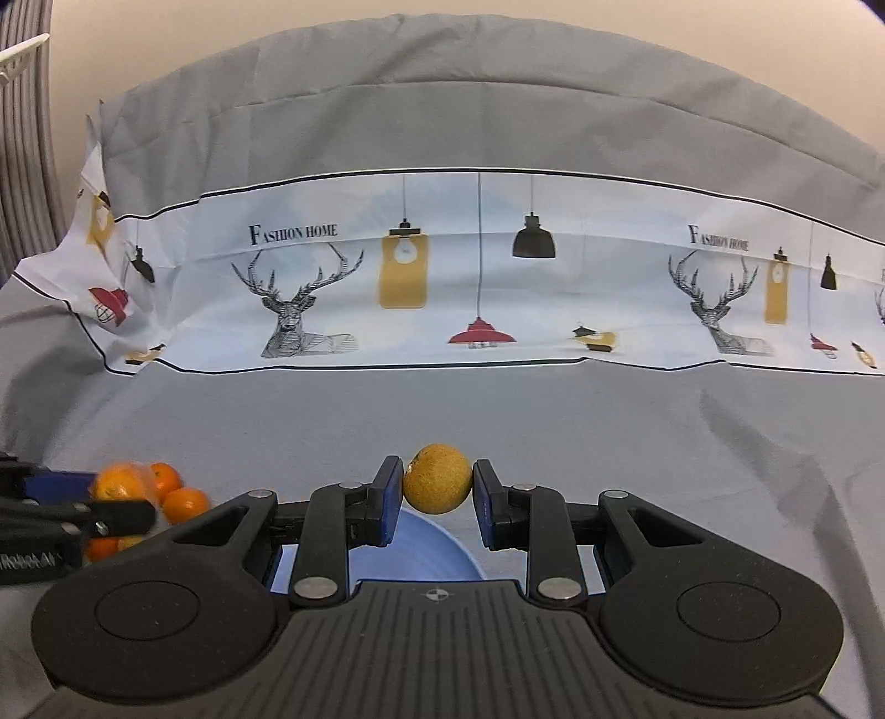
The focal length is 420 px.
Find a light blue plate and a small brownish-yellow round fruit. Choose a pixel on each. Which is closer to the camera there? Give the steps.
Light blue plate: at (422, 552), depth ≈ 27.2 cm
Small brownish-yellow round fruit: at (437, 480), depth ≈ 13.9 cm
Comparison: 13.9 < 27.2
Closer: small brownish-yellow round fruit
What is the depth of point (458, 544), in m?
0.260
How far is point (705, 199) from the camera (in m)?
0.481
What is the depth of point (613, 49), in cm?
41.8
